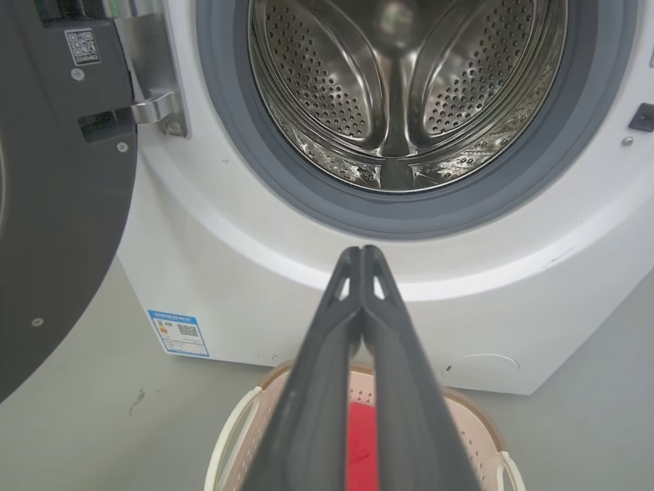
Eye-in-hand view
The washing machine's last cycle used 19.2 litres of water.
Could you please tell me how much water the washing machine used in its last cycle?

The washing machine used 19.2 litres of water in its last cycle.

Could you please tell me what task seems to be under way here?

Loading or unloading laundry.

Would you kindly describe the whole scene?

A white front-loading washing machine stands with its dark round door open to the left, showing an empty-looking metal drum. In front of it on a grey floor is a light-coloured basket with pale handles and something red inside. A dark two-fingered gripper reaches in from the bottom of the view.

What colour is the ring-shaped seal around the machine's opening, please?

The seal around the opening is grey.

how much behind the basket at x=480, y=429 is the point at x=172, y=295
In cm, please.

8.7

